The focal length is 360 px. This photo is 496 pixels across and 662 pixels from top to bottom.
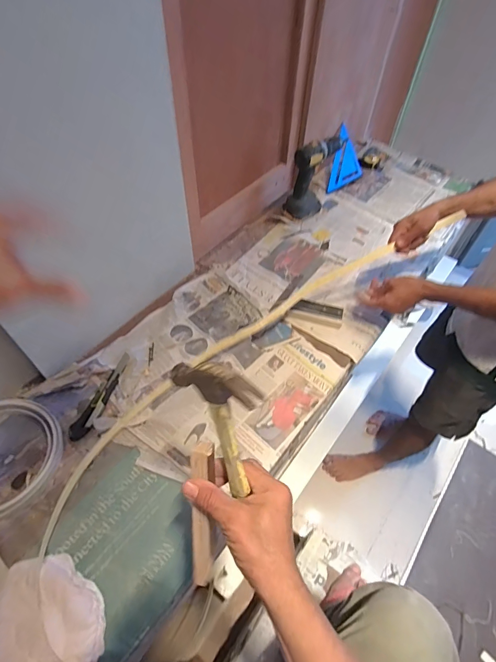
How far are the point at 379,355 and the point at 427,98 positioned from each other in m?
1.126

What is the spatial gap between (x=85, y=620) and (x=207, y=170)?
882 millimetres

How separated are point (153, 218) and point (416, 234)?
1.920 ft

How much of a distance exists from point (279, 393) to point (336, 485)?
31.94 inches

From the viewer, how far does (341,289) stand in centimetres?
95.9

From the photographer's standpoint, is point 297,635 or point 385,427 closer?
point 297,635

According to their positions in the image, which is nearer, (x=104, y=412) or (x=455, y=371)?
(x=104, y=412)

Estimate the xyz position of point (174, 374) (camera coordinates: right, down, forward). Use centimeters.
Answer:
(-7.7, 4.5, 38.1)

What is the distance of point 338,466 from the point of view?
1.424 metres

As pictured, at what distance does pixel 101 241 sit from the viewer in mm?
718

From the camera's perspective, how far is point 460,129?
5.175ft

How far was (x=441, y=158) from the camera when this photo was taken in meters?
1.659

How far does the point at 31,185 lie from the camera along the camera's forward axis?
570mm

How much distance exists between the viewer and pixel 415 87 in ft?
5.141

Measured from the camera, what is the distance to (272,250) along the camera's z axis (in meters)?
1.039

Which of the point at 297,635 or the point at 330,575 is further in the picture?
the point at 330,575

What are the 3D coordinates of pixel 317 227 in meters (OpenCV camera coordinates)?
(0.209, -0.310, 1.094)

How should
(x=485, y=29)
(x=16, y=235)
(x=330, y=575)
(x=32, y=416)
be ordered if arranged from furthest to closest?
(x=485, y=29) > (x=330, y=575) > (x=32, y=416) > (x=16, y=235)

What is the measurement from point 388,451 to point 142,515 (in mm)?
941

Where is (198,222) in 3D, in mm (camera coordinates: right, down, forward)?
(-124, -272, 914)

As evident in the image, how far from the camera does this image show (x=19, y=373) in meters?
0.755

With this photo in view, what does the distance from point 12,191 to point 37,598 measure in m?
0.618

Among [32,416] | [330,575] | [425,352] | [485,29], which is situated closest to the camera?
[32,416]
